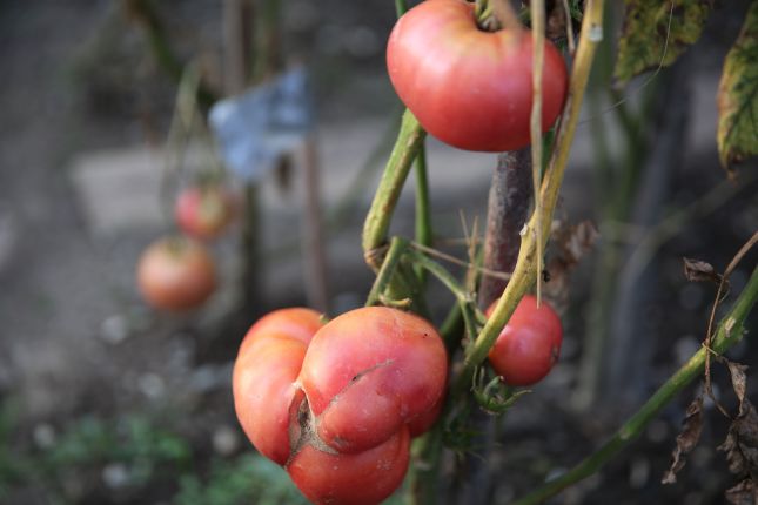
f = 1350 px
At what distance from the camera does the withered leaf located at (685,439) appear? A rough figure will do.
I'd say 63 cm.
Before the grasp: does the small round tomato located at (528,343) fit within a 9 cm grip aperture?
yes
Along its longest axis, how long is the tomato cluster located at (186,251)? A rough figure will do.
13 cm, roughly.
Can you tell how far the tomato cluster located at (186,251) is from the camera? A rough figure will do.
Around 128 cm.
